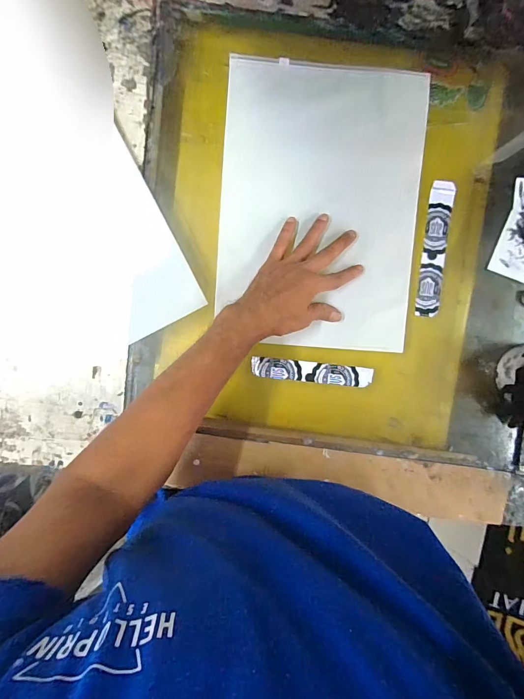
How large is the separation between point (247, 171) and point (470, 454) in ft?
1.56

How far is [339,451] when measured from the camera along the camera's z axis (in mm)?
503

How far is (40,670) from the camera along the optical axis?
16.4cm

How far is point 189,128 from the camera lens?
51.2 centimetres

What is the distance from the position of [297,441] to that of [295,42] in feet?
1.66

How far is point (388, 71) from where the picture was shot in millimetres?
443

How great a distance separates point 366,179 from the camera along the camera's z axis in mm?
468

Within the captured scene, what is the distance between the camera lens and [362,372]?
19.44 inches

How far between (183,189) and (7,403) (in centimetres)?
36.8

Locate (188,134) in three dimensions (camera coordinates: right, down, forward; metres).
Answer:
(-0.101, -0.294, 0.511)

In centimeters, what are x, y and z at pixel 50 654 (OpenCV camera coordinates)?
(-9.7, 14.0, 17.2)

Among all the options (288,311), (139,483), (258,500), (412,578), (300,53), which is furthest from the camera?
(300,53)

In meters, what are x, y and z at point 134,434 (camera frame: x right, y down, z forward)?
(-0.116, 0.077, 0.338)

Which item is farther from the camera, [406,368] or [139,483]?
[406,368]

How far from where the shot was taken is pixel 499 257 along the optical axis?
479 millimetres

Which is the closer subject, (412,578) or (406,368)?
(412,578)

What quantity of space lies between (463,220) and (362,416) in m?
0.30

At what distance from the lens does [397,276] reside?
1.581ft

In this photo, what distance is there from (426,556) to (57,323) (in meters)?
0.49

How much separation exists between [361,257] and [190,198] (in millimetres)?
240

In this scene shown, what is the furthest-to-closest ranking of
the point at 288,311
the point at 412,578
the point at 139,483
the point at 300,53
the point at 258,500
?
1. the point at 300,53
2. the point at 288,311
3. the point at 258,500
4. the point at 139,483
5. the point at 412,578

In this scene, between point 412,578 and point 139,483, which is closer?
point 412,578

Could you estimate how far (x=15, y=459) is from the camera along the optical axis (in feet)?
1.64
